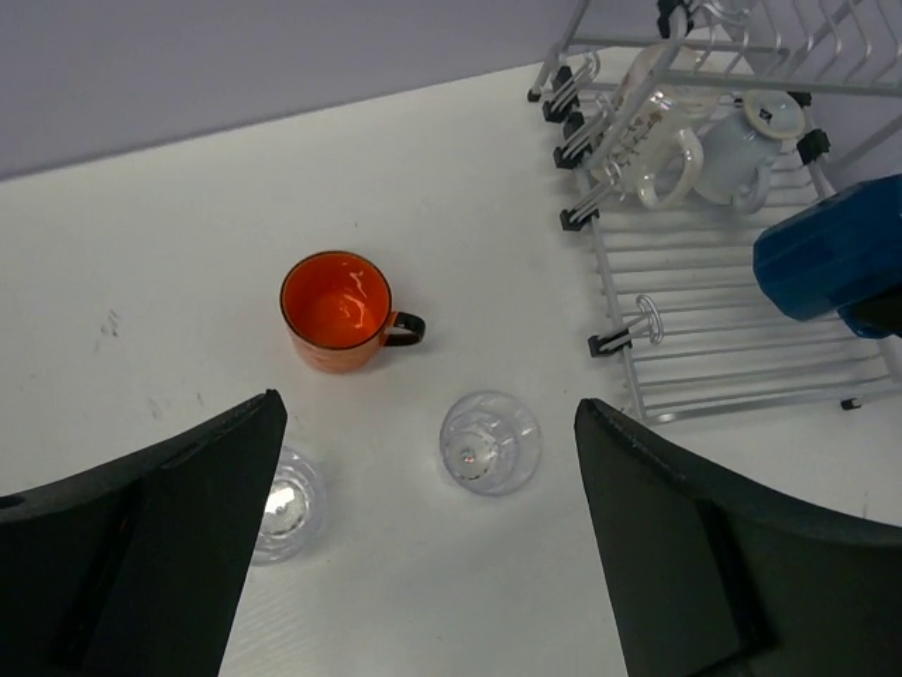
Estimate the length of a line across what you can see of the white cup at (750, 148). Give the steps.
Real span ~ 6.9 cm
Opposite edges: (712, 128), (773, 161)
Apparent span = sqrt((773 - 712)**2 + (161 - 128)**2) = 69 px
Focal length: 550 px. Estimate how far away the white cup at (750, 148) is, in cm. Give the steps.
Distance = focal length * real span / apparent span = 550 * 6.9 / 69 = 55.0 cm
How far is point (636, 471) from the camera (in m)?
0.10
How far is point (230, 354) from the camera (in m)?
0.50
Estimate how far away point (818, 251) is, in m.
0.40
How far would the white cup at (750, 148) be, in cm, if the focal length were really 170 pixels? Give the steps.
Distance = focal length * real span / apparent span = 170 * 6.9 / 69 = 17.0 cm
